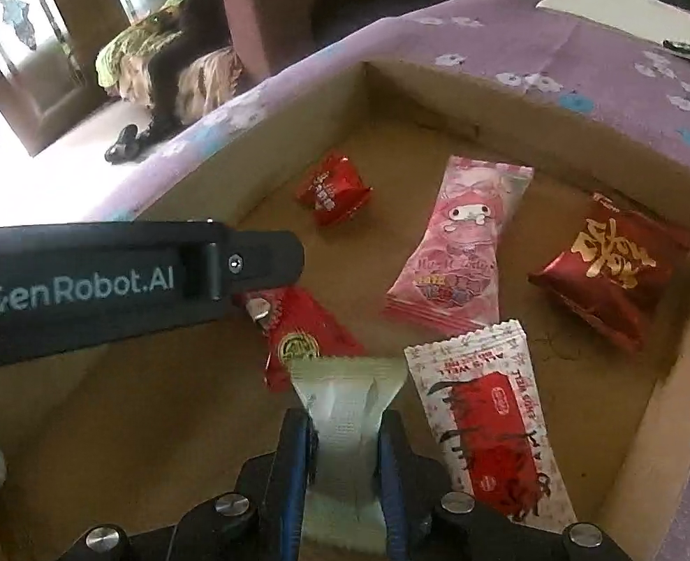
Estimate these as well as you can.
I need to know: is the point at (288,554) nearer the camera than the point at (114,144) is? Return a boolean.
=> true
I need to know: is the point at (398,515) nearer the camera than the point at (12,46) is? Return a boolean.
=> true
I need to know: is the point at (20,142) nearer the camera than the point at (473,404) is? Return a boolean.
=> false
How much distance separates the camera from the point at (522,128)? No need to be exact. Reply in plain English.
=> About 19 centimeters.
